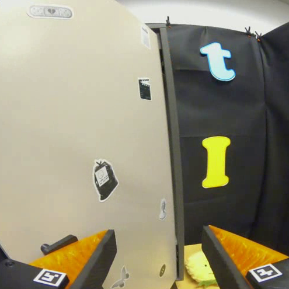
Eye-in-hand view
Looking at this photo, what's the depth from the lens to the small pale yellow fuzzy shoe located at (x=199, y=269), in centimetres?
54.7
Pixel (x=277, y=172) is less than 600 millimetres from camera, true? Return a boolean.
false
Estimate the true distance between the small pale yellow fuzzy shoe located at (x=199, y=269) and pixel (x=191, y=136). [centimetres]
71.6
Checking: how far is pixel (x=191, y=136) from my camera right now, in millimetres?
958
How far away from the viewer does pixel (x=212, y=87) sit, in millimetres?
933
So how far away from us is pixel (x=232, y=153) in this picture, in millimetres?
955
